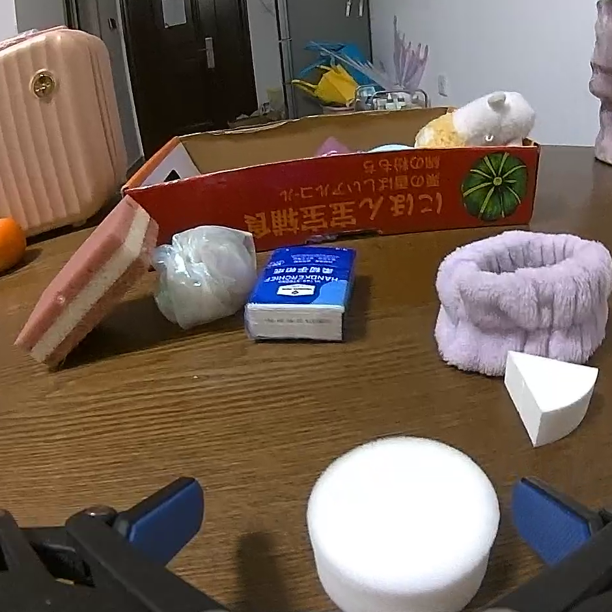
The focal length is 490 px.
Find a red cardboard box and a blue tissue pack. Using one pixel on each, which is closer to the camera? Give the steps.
Red cardboard box: at (258, 180), depth ≈ 33.0 cm
Blue tissue pack: at (302, 292), depth ≈ 25.8 cm
Depths: 25.8 < 33.0
Closer to the camera: blue tissue pack
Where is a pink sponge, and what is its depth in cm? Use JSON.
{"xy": [114, 256], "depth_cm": 23.5}
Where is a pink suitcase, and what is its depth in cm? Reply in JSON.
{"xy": [20, 136], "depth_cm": 39.2}
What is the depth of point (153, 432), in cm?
21.7
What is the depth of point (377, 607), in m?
0.125
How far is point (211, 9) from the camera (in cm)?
349.7
